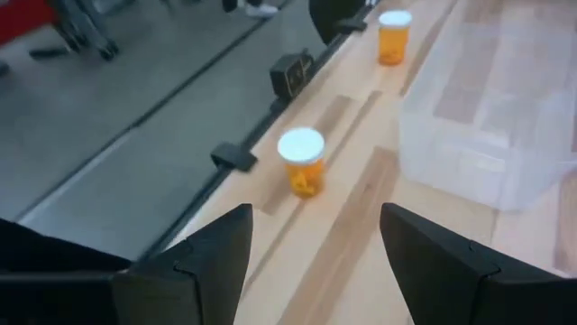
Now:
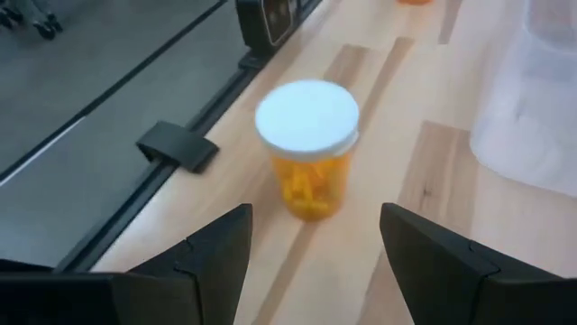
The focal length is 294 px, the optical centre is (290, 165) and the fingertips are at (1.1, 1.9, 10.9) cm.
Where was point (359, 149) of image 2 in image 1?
[336, 161]
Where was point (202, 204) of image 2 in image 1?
[248, 189]
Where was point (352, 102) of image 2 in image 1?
[322, 139]
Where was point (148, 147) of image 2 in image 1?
[217, 157]
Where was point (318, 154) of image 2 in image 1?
[307, 162]
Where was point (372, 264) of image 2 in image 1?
[330, 226]
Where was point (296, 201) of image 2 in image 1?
[297, 188]
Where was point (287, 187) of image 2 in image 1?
[293, 181]
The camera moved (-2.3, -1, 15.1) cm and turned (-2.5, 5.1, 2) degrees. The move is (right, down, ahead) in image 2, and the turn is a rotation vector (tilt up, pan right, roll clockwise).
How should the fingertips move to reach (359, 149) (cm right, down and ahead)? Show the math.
In image 1: (336, 161)
Lens distortion: small
With the camera's turn undone = (336, 161) rotated by (2.5, -5.1, -2) degrees = (309, 147)
Parallax in x = 309 − 359 = -50 px
Pixels from centre = 309 − 290 = 19 px
Depth = (focal length × move right − pixels from centre × move ahead) / parallax = (294 × (-2.3) − 19 × 15.1) / (-50) = (-676.2 − 286.9) / (-50) = -963.1 / (-50) = 19.3 cm
Right of the camera = (x − centre x) × depth / focal length = (359 − 290) × 19.3 / 294 = 4.5 cm
Down from the camera = (y − centre y) × depth / focal length = (149 − 165) × 19.3 / 294 = -1.1 cm
Offset = (right, down, depth) − fingertips = (4.5, -1.1, 19.3) − (1.1, 1.9, 10.9) = (3.4, -3.0, 8.4) cm
Between the fingers? no
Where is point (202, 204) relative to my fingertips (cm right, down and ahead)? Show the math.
In image 1: (248, 189)
Lens distortion: small
With the camera's turn undone = (248, 189) rotated by (2.5, -5.1, -2) degrees = (222, 178)
Parallax in y = 178 − 204 = -26 px
Pixels from centre = 178 − 165 = 13 px
Depth = (focal length × move down − pixels from centre × move ahead) / parallax = (294 × (-1) − 13 × 15.1) / (-26) = (-294 − 196.3) / (-26) = -490.3 / (-26) = 18.9 cm
Right of the camera = (x − centre x) × depth / focal length = (202 − 290) × 18.9 / 294 = -5.7 cm
Down from the camera = (y − centre y) × depth / focal length = (204 − 165) × 18.9 / 294 = 2.5 cm
Offset = (right, down, depth) − fingertips = (-5.7, 2.5, 18.9) − (1.1, 1.9, 10.9) = (-6.8, 0.6, 8.0) cm
Between the fingers? no
